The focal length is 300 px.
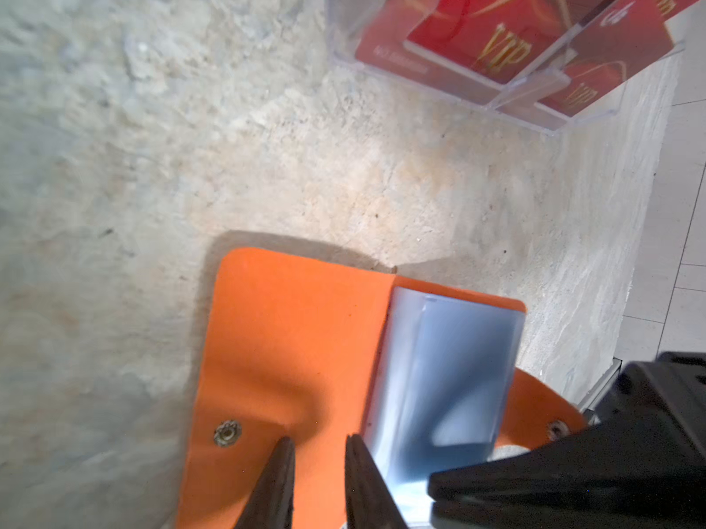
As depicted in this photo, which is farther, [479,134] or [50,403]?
[479,134]

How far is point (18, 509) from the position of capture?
2.09 inches

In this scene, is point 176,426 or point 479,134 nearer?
point 176,426

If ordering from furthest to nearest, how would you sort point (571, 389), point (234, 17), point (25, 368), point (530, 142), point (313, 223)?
1. point (571, 389)
2. point (530, 142)
3. point (313, 223)
4. point (234, 17)
5. point (25, 368)

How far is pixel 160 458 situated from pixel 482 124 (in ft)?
0.612

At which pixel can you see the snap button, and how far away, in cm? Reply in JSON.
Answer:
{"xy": [227, 432], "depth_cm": 8.2}

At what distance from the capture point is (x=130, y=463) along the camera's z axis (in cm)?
6.8

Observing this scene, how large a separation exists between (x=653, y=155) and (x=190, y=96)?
62.9 cm

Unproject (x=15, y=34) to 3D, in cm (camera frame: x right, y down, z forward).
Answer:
(-6.1, -3.9, 4.8)

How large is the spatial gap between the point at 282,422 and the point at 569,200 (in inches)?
11.39

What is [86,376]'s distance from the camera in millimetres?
60

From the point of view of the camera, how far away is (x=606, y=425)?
4.30 inches

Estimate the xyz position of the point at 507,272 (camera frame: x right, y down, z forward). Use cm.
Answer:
(10.1, 0.6, 21.1)

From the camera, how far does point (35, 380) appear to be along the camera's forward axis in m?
0.054

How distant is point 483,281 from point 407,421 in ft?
0.332

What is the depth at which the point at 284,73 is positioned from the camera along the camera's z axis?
0.279 feet

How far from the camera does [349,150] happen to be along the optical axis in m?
0.104

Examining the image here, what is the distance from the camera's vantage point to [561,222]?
0.269 meters
